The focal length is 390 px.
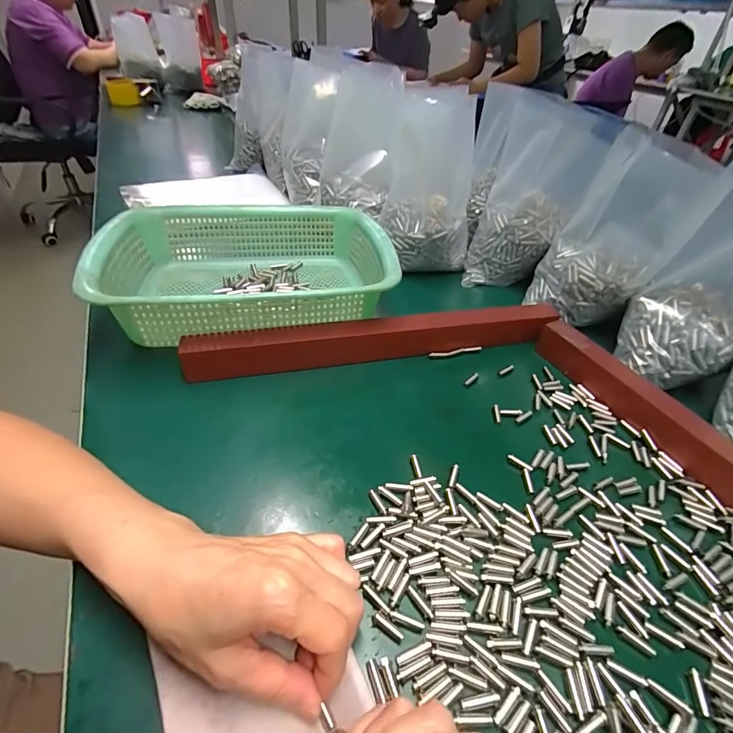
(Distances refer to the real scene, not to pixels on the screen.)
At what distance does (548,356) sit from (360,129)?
1.368ft

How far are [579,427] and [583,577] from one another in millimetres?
141

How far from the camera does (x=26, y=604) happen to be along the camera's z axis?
42.6 cm

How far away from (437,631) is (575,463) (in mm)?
180

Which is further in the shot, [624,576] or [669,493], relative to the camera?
[669,493]

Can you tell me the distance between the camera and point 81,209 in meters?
2.153

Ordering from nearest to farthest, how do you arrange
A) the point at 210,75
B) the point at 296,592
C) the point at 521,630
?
the point at 296,592 → the point at 521,630 → the point at 210,75

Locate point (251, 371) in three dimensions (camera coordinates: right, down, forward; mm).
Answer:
(-110, 3, 387)

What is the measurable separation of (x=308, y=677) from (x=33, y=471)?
0.201m

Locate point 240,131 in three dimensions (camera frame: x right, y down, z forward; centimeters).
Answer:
(-25.9, -48.9, 80.0)

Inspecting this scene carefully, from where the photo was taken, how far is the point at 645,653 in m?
0.235

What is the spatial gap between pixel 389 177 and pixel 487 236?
0.588 ft

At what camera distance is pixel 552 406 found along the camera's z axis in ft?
1.250

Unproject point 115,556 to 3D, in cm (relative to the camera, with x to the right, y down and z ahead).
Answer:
(-12.9, 9.7, 21.6)

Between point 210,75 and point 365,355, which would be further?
point 210,75

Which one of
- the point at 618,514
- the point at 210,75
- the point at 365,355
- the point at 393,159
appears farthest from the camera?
the point at 210,75

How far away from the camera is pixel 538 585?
0.259 m

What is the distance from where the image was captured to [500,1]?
1222 mm

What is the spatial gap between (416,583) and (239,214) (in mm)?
461

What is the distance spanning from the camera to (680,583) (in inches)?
10.34

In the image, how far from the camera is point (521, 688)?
0.220 metres

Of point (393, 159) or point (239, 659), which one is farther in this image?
point (393, 159)

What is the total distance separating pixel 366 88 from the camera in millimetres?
528
